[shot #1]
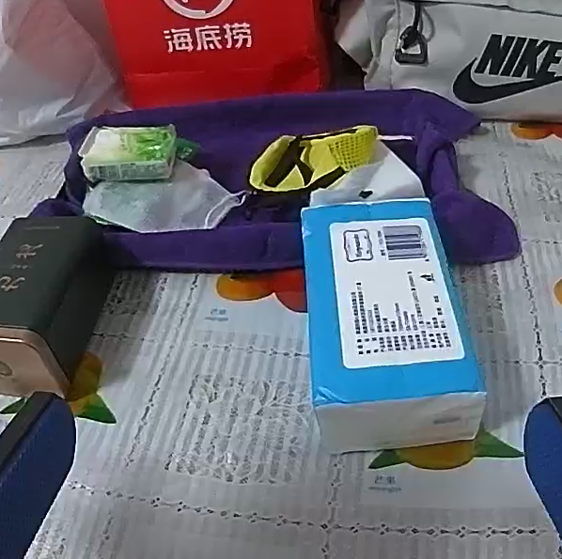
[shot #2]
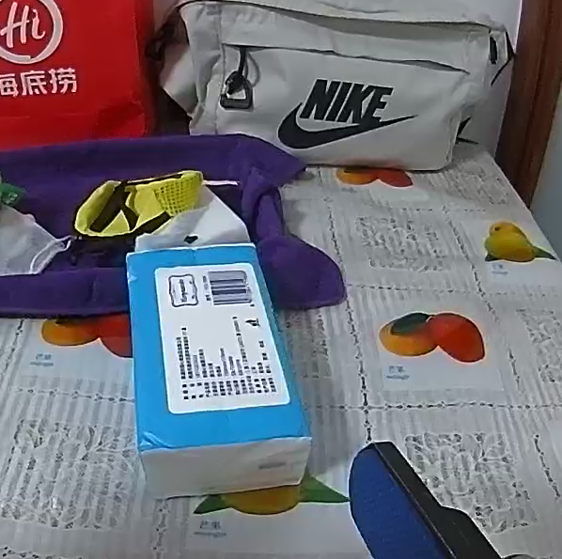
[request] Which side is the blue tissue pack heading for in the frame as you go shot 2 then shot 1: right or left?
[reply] right
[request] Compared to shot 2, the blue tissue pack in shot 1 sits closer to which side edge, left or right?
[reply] right
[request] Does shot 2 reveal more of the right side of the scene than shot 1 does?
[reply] yes
